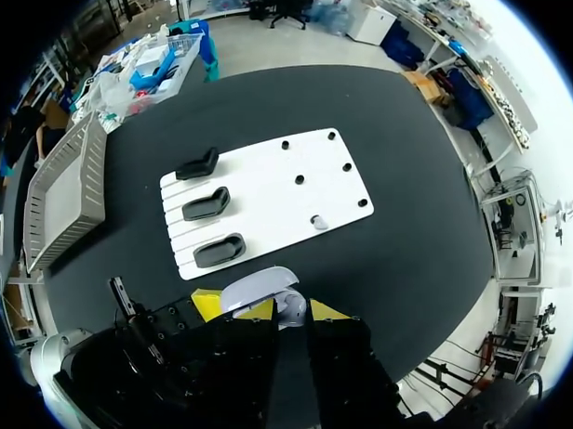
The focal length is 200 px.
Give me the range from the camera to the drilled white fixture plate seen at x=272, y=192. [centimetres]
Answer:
27 cm
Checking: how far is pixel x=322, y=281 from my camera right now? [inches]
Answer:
10 in
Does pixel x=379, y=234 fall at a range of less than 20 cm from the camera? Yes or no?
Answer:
no
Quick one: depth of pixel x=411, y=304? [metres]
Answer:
0.27 m
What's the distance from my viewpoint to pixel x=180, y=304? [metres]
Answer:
0.10 m
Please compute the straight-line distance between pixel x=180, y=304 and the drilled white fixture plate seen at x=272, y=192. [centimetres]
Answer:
20 cm
